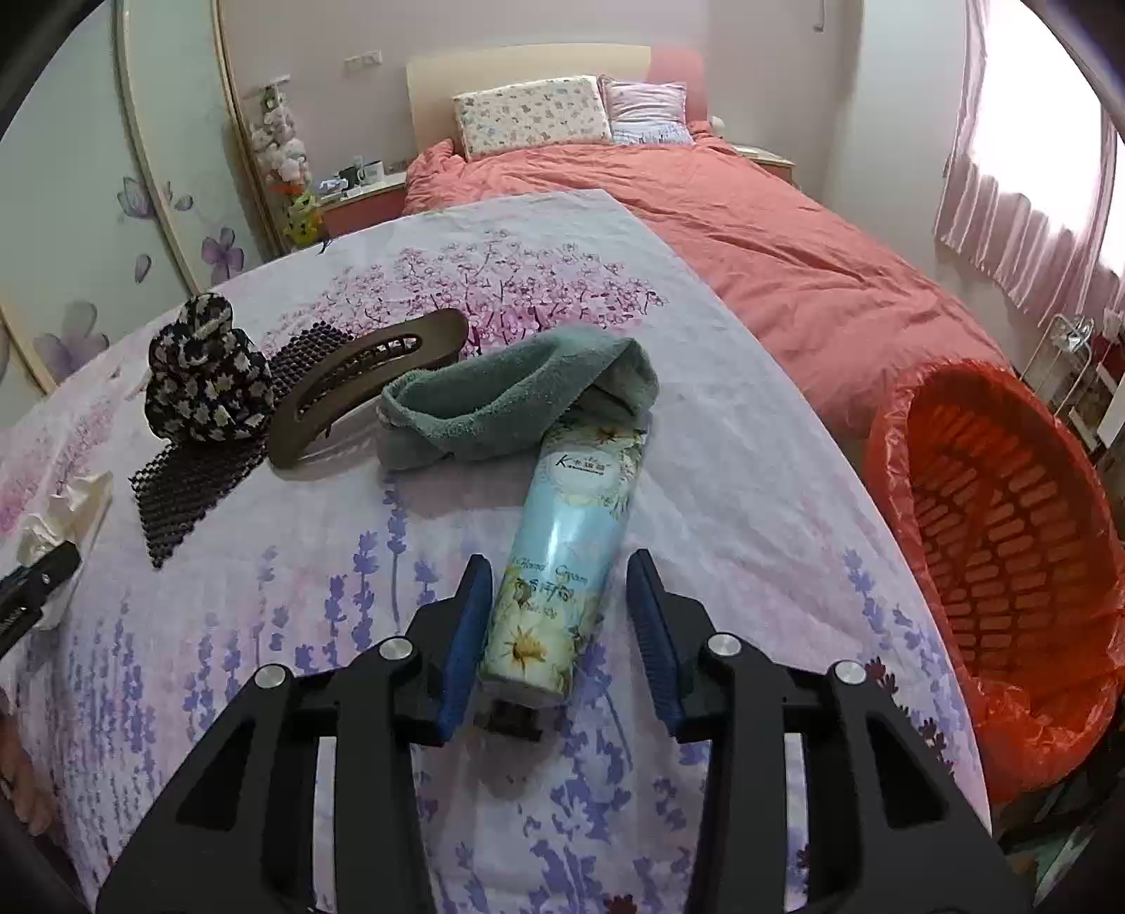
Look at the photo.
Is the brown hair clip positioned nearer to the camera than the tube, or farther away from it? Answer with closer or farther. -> farther
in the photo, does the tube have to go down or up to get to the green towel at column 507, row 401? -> up
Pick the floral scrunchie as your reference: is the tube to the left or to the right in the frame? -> right
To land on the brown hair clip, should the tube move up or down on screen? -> up
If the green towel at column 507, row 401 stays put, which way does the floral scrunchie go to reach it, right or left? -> right
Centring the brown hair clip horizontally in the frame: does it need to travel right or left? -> right
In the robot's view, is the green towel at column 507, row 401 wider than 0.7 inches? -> yep
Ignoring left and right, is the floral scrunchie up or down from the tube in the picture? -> up
